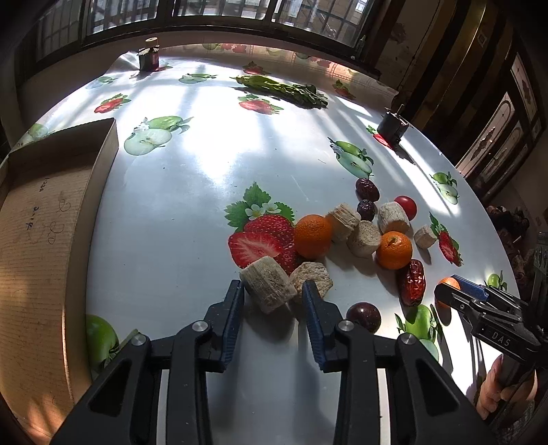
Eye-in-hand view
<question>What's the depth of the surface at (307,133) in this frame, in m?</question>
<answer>about 0.278 metres</answer>
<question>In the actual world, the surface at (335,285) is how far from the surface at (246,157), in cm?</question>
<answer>about 15.3 centimetres</answer>
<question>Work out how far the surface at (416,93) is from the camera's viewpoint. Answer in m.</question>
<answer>about 0.934 metres</answer>
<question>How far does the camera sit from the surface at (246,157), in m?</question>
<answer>about 0.211 metres</answer>
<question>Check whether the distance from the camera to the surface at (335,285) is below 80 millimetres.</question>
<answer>no</answer>
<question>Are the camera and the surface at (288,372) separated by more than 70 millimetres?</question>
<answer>yes</answer>
